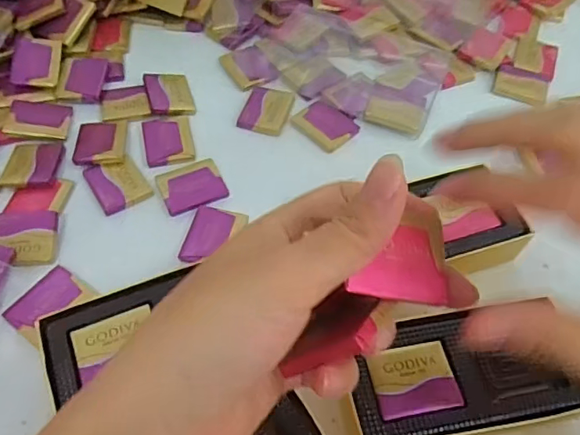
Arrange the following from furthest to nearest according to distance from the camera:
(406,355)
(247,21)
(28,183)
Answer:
1. (247,21)
2. (28,183)
3. (406,355)

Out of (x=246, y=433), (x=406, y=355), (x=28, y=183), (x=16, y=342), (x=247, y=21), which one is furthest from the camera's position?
(x=247, y=21)

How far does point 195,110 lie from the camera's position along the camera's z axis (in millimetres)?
373

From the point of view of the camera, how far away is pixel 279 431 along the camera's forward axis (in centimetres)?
22.7

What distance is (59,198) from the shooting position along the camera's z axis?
0.322m

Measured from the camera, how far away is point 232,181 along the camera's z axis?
336 millimetres

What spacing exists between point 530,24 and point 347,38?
16.2 cm

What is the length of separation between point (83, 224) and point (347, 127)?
18.7cm

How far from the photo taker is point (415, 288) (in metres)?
0.176

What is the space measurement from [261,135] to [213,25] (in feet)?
0.396

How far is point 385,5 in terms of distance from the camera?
429 mm

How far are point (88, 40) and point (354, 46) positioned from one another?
0.684 ft

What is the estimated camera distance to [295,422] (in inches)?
9.04

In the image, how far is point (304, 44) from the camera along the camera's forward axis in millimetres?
409

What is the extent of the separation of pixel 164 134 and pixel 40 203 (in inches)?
3.60

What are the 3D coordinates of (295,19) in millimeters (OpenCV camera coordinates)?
(4, -160, 418)

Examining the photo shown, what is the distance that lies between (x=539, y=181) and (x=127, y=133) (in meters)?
0.277

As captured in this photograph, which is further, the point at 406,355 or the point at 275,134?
the point at 275,134

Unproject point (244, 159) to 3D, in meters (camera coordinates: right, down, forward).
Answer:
(-0.030, -0.039, 0.346)

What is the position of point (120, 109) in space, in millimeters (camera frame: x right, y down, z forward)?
(-121, -77, 367)

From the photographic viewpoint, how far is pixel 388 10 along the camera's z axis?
0.425 meters

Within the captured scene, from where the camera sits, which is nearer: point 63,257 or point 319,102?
point 63,257

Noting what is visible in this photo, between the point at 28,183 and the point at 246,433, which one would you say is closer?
the point at 246,433
